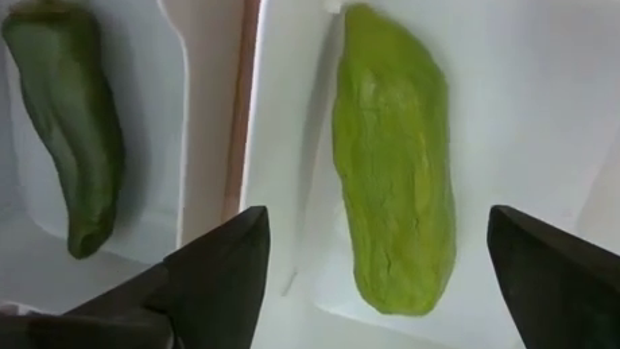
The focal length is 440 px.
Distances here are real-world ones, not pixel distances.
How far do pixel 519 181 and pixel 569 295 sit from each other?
13.5cm

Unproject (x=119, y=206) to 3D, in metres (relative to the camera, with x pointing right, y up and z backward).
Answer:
(-0.107, -0.018, -0.254)

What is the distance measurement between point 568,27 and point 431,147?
0.243 ft

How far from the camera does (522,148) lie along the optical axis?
189 mm

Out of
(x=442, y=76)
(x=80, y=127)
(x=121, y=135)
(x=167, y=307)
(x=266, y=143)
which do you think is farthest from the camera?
(x=121, y=135)

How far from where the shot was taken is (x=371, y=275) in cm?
18.6

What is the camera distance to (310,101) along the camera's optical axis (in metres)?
0.194

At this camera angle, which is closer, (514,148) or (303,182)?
(514,148)

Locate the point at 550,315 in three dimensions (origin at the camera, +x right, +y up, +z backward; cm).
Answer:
(4.4, -2.6, -7.8)

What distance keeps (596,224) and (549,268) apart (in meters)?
0.147

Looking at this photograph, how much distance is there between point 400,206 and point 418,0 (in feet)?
0.278

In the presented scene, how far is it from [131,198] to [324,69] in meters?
0.134

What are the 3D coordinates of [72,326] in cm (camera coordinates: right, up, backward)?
(-2.2, -1.4, -4.3)

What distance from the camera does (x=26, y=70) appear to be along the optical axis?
0.200 meters

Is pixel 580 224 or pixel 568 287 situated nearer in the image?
pixel 568 287

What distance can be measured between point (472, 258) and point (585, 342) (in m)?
0.152

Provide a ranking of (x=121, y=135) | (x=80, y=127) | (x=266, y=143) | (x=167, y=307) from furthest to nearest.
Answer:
(x=121, y=135), (x=80, y=127), (x=266, y=143), (x=167, y=307)

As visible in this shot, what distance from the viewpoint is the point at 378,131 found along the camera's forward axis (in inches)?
6.35

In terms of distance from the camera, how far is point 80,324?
0.044 metres

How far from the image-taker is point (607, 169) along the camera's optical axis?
0.602ft

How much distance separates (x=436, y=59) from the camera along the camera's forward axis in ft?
0.596

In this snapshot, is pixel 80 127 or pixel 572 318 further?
pixel 80 127

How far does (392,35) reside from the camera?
0.540ft
